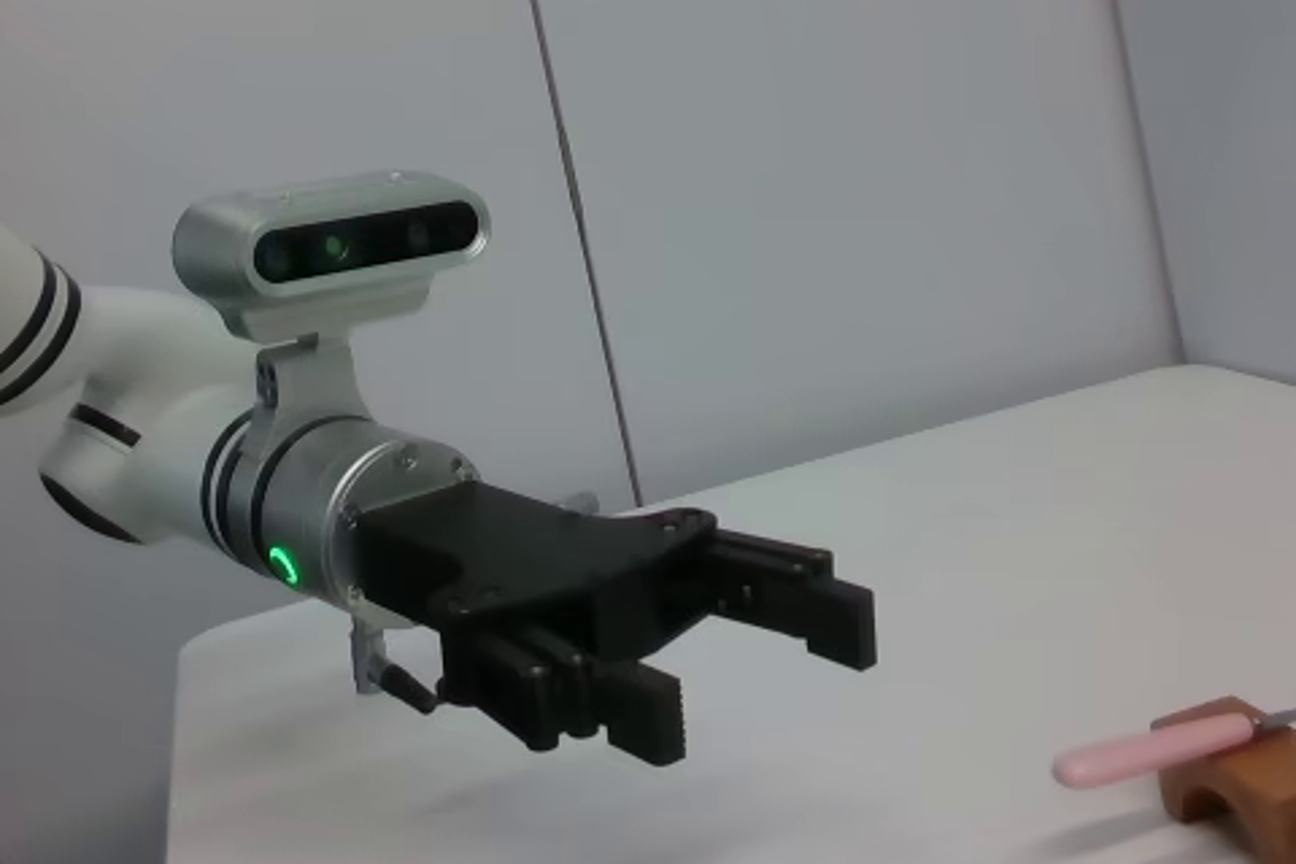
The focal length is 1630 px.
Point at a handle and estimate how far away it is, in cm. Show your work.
Pixel: (1108, 762)
Edge pixels: (1054, 776), (1253, 726)
Size in the image = √((1253 − 1054)² + (776 − 726)²) = 205 px
Physical size ≈ 5.9 cm
Distance = focal length × physical size / size in the image = 1630 × 5.9 / 205 = 46.9 cm
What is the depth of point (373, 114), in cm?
88.2
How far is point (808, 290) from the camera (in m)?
0.94
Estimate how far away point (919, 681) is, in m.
0.61
